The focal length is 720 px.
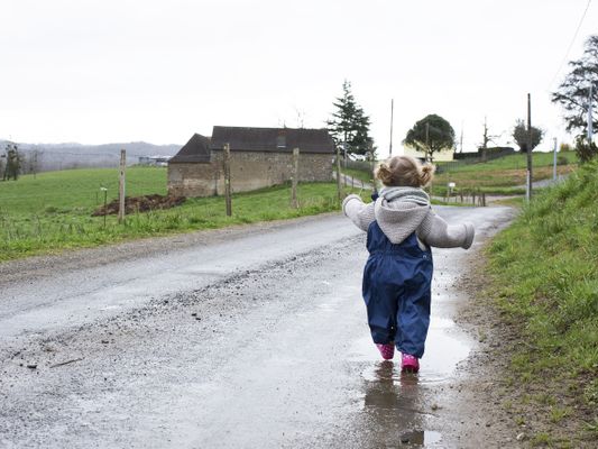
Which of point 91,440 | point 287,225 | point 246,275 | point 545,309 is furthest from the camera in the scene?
point 287,225

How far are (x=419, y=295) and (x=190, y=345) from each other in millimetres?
1977

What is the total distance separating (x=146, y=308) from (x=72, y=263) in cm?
395

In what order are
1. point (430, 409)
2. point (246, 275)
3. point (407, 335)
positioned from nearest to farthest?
point (430, 409), point (407, 335), point (246, 275)

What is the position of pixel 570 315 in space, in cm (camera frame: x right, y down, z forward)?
(225, 76, 597)

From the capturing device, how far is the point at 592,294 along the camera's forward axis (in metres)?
6.02

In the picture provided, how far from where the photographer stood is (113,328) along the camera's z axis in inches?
255

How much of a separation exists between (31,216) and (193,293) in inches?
1807

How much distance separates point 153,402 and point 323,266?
22.9 feet

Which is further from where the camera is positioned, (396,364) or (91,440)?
(396,364)

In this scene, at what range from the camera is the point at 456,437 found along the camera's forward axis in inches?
155

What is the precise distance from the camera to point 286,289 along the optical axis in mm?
9007

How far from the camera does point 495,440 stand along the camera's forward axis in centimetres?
388

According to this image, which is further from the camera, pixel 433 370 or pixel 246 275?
pixel 246 275

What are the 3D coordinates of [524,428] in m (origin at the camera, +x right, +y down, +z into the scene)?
(1.26, 1.14, 4.04)

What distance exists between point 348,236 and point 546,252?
24.6ft

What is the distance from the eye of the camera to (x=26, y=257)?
11.4 metres

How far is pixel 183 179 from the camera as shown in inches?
3024

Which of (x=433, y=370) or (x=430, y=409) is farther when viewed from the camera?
(x=433, y=370)

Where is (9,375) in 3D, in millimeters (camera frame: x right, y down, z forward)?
(-1968, 1026, 4867)

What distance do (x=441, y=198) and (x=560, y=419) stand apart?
58.7 meters

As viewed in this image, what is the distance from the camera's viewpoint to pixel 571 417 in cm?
417

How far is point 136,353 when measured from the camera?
5.64m
